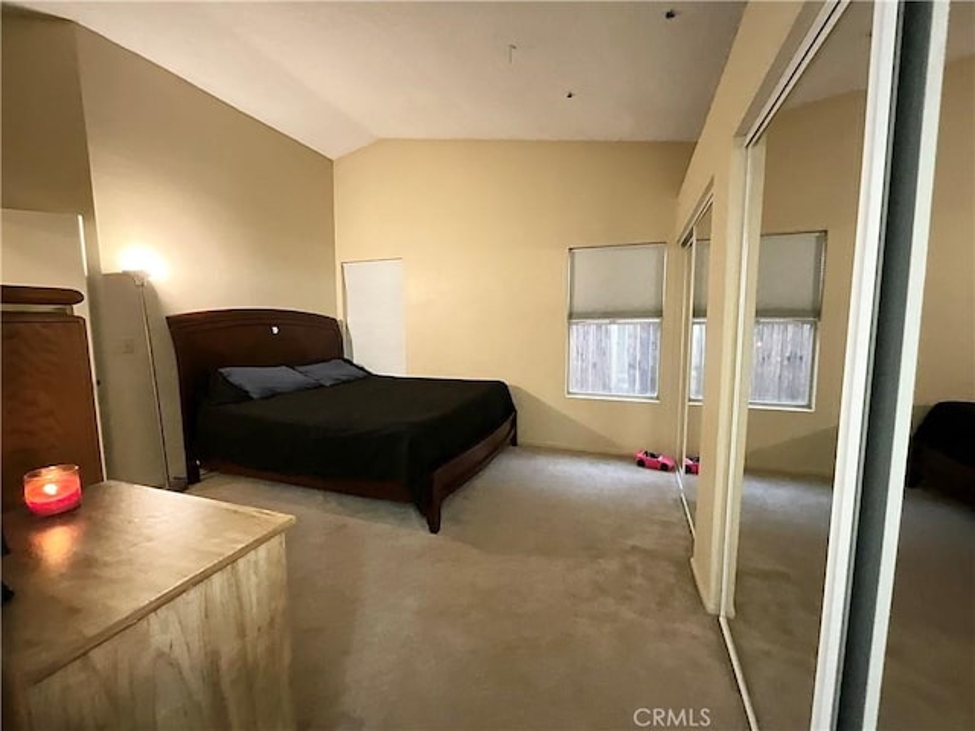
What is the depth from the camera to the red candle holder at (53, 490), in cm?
112.1
